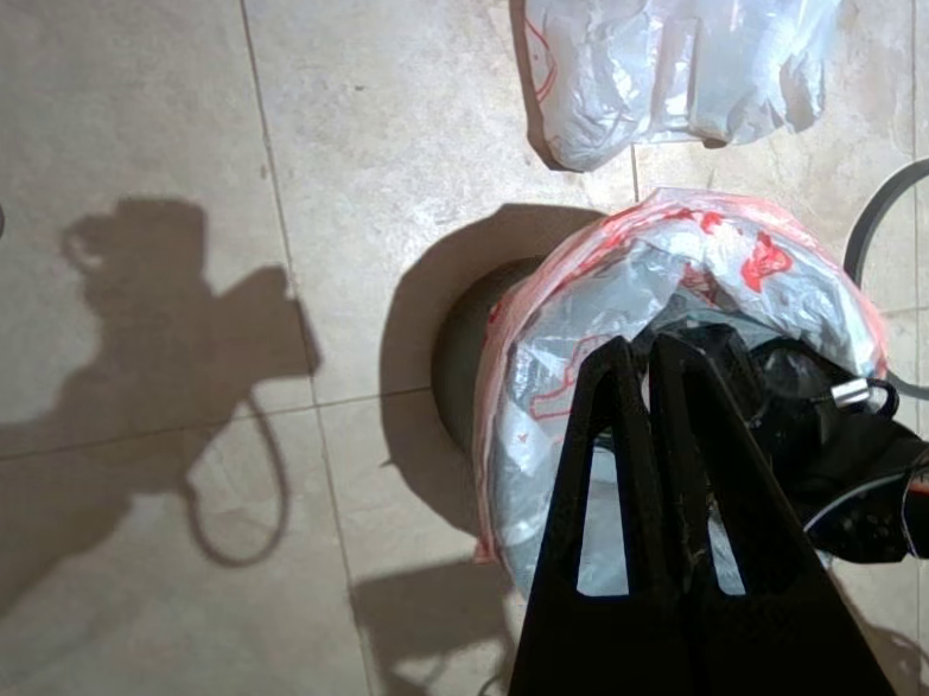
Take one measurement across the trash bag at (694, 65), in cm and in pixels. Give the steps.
Real size ~ 23.6 cm
Endpoints: (529, 65), (826, 65)
Size in the image = 826 - 529 = 297 px
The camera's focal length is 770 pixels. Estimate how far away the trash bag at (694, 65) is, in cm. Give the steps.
Distance = focal length * real size / size in the image = 770 * 23.6 / 297 = 61.2 cm
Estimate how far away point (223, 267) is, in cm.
63.8
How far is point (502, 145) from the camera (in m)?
0.674
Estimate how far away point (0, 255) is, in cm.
59.8
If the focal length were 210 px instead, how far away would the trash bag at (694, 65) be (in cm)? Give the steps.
Distance = focal length * real size / size in the image = 210 * 23.6 / 297 = 16.7 cm
